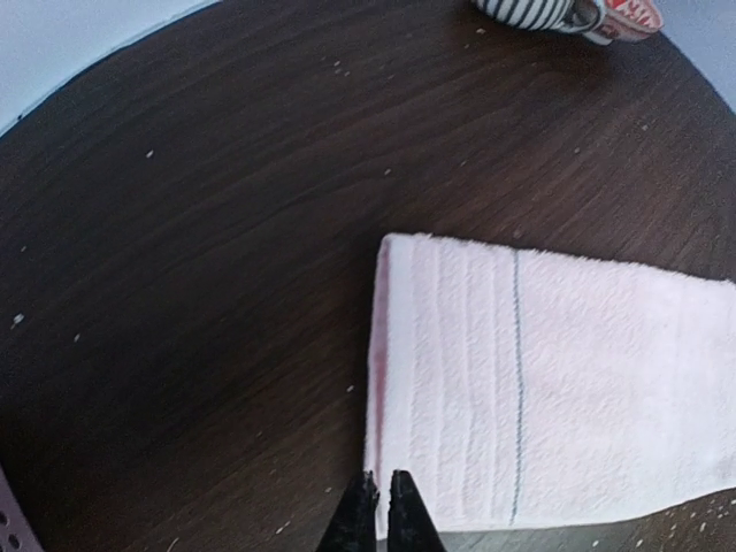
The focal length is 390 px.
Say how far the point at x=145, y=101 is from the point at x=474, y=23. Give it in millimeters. 277
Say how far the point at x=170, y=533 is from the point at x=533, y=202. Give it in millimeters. 289
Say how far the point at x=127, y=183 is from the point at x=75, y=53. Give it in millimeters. 179
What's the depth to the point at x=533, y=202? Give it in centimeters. 23.3
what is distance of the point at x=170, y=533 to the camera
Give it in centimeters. 15.5
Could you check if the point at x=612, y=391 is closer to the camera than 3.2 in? no
